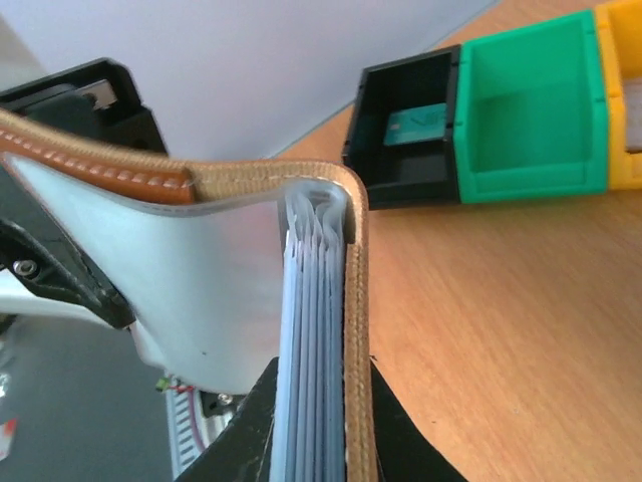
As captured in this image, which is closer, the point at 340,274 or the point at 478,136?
the point at 340,274

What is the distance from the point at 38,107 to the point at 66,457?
1.785ft

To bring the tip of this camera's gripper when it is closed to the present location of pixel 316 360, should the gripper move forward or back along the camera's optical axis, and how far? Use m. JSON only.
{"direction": "back", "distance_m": 0.031}

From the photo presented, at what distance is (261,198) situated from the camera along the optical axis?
8.6 centimetres

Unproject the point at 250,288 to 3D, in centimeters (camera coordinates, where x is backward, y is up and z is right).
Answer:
(-10.4, -1.3, -1.8)

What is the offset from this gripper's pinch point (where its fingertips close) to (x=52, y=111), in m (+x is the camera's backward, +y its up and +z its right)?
(-0.036, 0.076, -0.090)

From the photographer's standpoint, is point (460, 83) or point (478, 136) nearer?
point (460, 83)

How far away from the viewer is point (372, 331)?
39.8cm

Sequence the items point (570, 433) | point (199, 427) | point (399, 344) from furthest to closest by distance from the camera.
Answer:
point (199, 427)
point (399, 344)
point (570, 433)

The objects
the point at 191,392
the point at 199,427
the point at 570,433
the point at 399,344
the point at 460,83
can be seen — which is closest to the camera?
the point at 570,433

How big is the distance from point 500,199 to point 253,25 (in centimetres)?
41.3

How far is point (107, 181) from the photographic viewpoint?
0.265ft

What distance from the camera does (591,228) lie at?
35.0 centimetres

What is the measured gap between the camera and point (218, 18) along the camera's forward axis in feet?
1.75

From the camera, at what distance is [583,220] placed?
0.36 meters

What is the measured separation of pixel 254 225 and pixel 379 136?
434mm

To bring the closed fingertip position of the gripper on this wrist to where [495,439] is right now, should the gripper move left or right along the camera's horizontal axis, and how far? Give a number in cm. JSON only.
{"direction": "right", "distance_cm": 13.8}

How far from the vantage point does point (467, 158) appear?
1.228 ft

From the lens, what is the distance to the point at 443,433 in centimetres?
32.3

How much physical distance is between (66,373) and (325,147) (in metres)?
0.52

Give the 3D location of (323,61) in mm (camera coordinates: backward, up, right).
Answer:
(-623, 279, 8)

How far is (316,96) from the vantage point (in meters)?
0.66

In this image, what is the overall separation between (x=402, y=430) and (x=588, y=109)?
1.307 feet

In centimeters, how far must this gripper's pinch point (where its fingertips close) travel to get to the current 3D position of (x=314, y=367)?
3.4

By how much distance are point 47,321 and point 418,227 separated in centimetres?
65.6

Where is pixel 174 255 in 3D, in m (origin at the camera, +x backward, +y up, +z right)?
(-0.092, -0.004, -0.034)
